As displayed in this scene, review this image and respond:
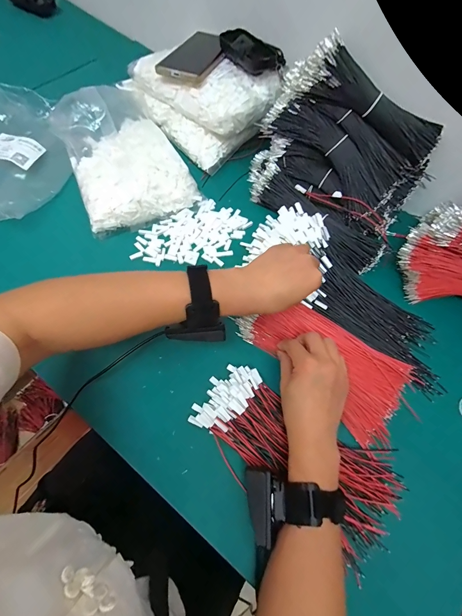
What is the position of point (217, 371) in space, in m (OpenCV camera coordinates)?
(-0.018, 0.083, 0.381)

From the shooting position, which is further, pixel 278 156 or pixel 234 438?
pixel 278 156

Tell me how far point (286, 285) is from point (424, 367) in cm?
25.1

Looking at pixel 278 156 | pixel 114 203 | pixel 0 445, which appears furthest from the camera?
pixel 0 445

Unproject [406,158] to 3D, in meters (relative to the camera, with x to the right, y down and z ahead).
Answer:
(0.265, -0.225, 0.442)

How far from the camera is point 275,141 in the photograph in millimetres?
482

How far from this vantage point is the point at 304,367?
314mm

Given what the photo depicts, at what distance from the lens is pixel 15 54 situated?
648 millimetres

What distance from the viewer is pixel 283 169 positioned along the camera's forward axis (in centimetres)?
49.3

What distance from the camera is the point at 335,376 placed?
1.029 feet

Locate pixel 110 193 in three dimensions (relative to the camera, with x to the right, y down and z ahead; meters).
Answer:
(-0.175, -0.167, 0.425)

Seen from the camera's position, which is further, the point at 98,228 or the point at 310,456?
the point at 98,228

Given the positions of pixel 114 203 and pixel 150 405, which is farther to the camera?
pixel 114 203

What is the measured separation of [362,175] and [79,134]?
0.446m

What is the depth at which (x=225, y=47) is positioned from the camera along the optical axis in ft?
1.613

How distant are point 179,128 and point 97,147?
5.57 inches

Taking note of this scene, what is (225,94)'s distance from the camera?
466mm

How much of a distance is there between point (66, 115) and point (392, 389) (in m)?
0.611

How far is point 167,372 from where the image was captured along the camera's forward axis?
0.378 meters

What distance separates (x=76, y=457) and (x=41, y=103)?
2.034 ft

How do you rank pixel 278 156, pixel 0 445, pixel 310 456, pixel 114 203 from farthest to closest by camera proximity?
pixel 0 445 > pixel 278 156 > pixel 114 203 > pixel 310 456

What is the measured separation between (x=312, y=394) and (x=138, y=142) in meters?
0.462

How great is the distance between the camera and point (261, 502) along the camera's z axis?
1.010 ft
